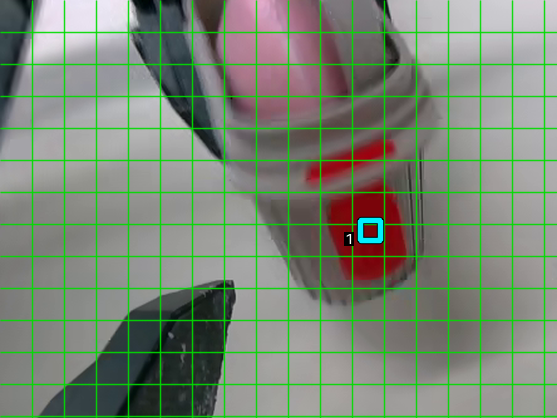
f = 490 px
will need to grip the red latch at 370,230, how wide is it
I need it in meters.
Roughly 0.017 metres.
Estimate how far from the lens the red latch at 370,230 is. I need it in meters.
Roughly 0.116 metres.
